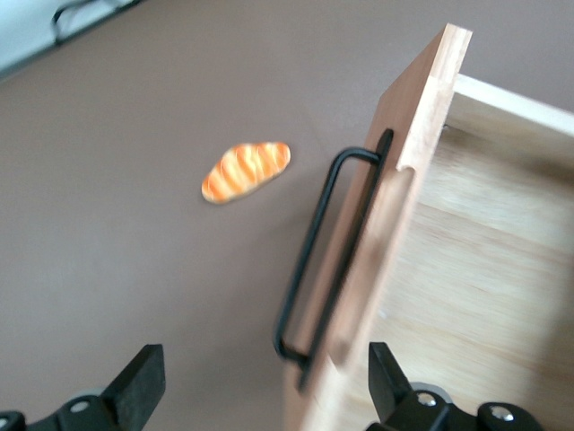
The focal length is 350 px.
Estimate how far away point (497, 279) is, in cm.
29.8
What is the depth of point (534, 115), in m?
0.215
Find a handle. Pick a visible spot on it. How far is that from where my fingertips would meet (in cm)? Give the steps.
Where the fingertips would meet: at (263, 332), depth ≈ 16.3 cm
Handle: at (303, 359), depth ≈ 21.6 cm
Ahead = object depth − fingertip depth = 21.6 − 16.3 = 5.3 cm
Right of the fingertips ≈ 2.1 cm
Down from the fingertips ≈ 3.4 cm
Distance = √(ahead² + right² + down²) = √(5.3² + 2.1² + 3.4²) = 6.6 cm
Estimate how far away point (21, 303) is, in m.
0.495
